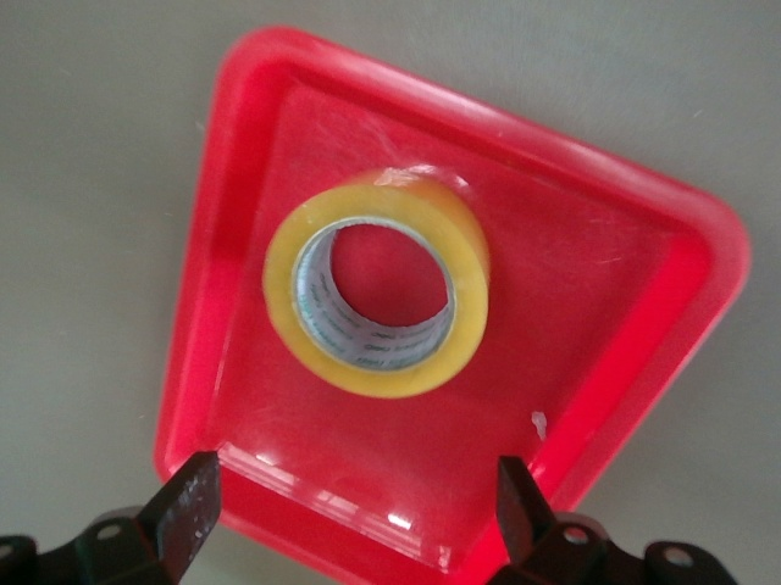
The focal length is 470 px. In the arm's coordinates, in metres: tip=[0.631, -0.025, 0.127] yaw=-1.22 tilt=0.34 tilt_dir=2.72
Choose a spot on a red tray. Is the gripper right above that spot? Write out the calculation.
Red tray: pixel (619, 262)
Going straight down, the gripper lands at: (414, 343)
Offset right in the picture ≈ 0.102 m
Offset up in the picture ≈ 0.043 m
Picture right, in the arm's axes = (cos(yaw), sin(yaw)) = (cos(-1.22), sin(-1.22)) = (0.344, -0.939)
Picture up, in the arm's axes = (-sin(yaw), cos(yaw)) = (0.939, 0.344)
Move = offset right * picture right + offset up * picture up = 0.102 * (0.344, -0.939) + 0.043 * (0.939, 0.344) = (0.075, -0.081) m
Goal = tip + move = (0.631, -0.025) + (0.075, -0.081) = (0.706, -0.106) m
Distance to move = sqrt(0.075^2 + (-0.081)^2) = 0.110 m
Lined up (within 0.02 m)? 0.110 >= 0.02, so no
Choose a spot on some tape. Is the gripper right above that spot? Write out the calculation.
Tape: pixel (370, 358)
Going straight down, the gripper lands at: (414, 343)
Offset right in the picture ≈ -0.024 m
Offset up in the picture ≈ -0.009 m
Picture right, in the arm's axes = (cos(yaw), sin(yaw)) = (cos(-1.22), sin(-1.22)) = (0.344, -0.939)
Picture up, in the arm's axes = (-sin(yaw), cos(yaw)) = (0.939, 0.344)
Move = offset right * picture right + offset up * picture up = -0.024 * (0.344, -0.939) + (-0.009) * (0.939, 0.344) = (-0.017, 0.019) m
Goal = tip + move = (0.631, -0.025) + (-0.017, 0.019) = (0.614, -0.006) m
Distance to move = sqrt((-0.017)^2 + 0.019^2) = 0.025 m
Lined up (within 0.02 m)? 0.025 >= 0.02, so no
